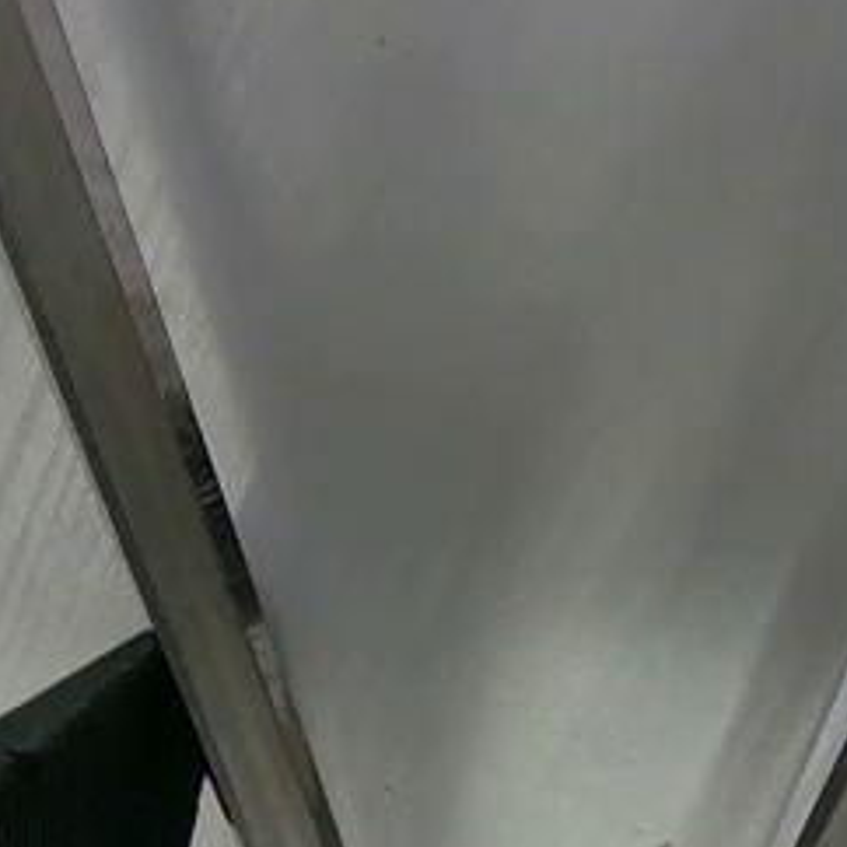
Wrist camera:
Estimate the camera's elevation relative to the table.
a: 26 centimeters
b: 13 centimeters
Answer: b: 13 centimeters
